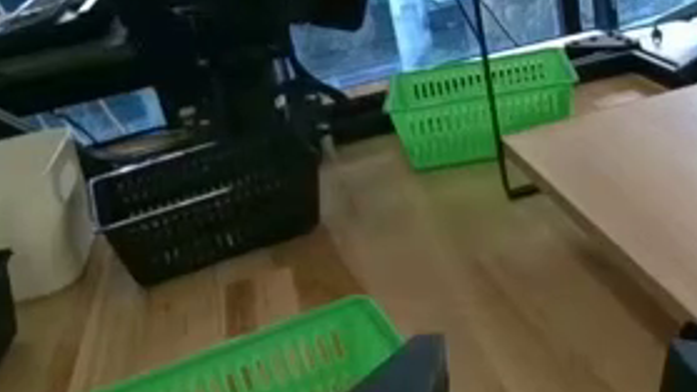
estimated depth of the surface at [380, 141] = 746 mm
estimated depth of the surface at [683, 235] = 386 mm
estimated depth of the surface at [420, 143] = 655 mm
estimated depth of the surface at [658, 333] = 389 mm
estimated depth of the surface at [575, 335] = 404 mm
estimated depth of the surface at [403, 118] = 650 mm
